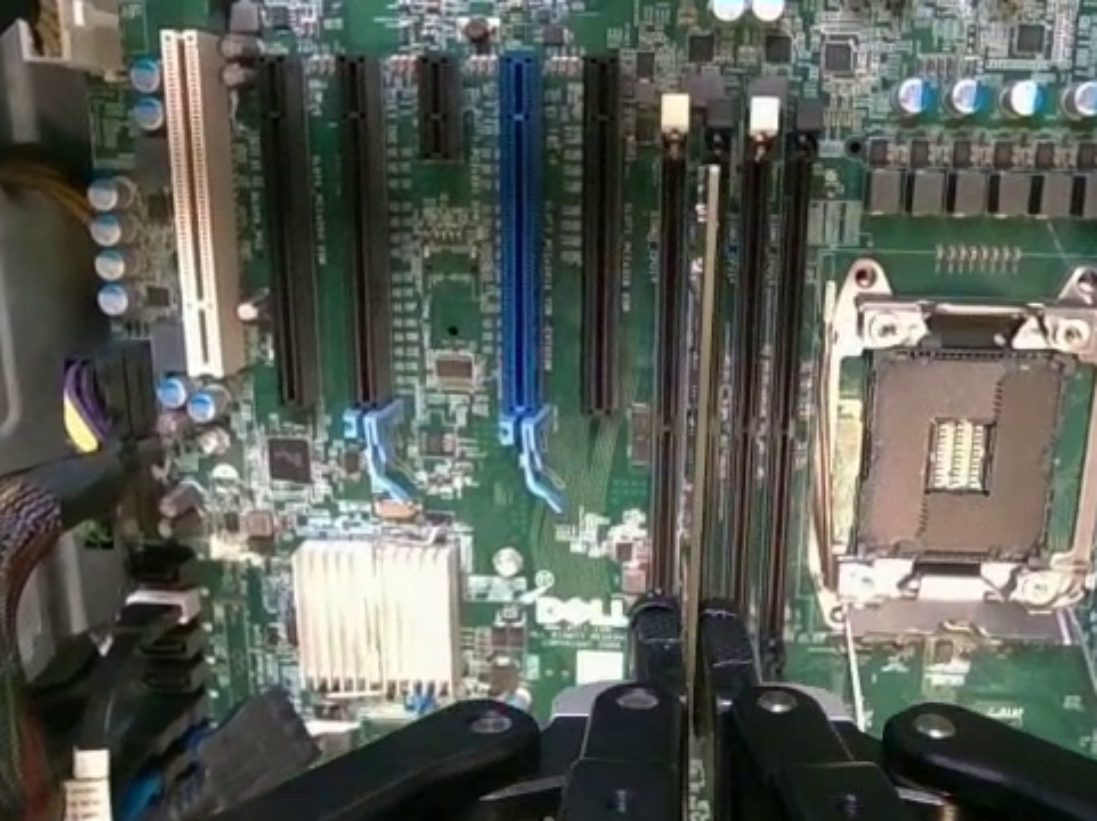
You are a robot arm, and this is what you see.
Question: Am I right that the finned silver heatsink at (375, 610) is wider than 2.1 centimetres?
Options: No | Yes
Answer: Yes

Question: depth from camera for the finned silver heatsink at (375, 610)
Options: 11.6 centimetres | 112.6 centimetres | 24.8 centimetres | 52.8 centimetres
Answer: 24.8 centimetres

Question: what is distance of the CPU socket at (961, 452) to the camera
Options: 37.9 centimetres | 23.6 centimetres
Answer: 23.6 centimetres

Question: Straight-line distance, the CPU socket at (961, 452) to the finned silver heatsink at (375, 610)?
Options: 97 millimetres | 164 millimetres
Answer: 164 millimetres

